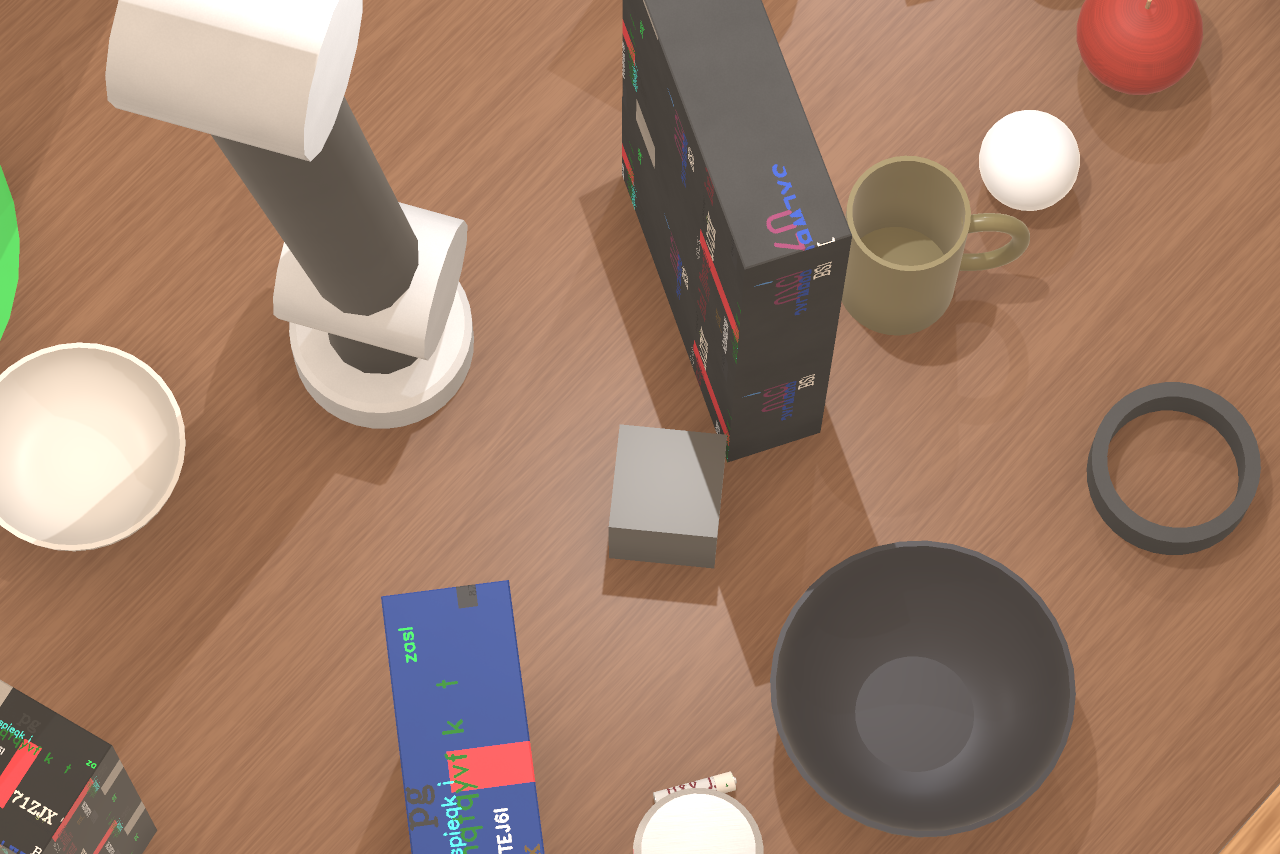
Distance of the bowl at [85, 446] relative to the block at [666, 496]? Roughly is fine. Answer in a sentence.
I get 0.3m.

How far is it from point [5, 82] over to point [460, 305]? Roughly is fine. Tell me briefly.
Straight line: 0.3m.

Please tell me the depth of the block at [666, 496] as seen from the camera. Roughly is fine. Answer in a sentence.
That's 2.0m.

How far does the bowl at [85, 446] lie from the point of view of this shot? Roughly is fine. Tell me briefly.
Roughly 2.1m.

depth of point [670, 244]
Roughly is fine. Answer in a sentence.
It's about 2.0m away.

